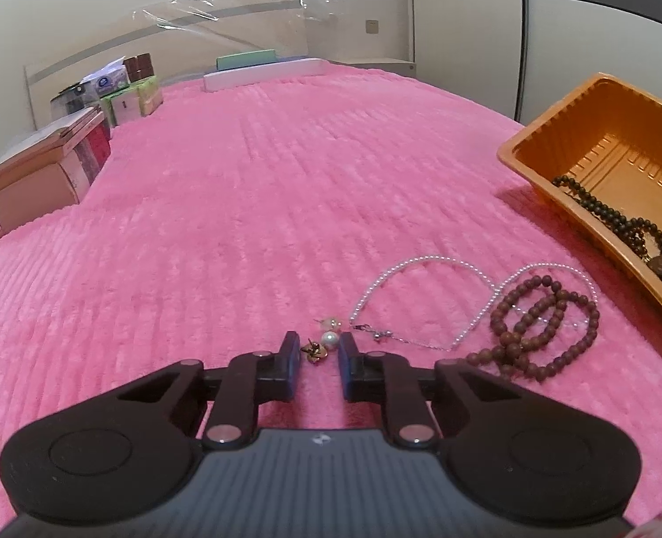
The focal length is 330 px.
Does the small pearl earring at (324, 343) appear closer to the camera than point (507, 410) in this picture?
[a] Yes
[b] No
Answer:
[b]
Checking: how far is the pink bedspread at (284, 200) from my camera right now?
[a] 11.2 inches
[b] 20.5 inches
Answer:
[a]
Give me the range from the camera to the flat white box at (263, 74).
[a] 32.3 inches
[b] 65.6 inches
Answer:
[a]
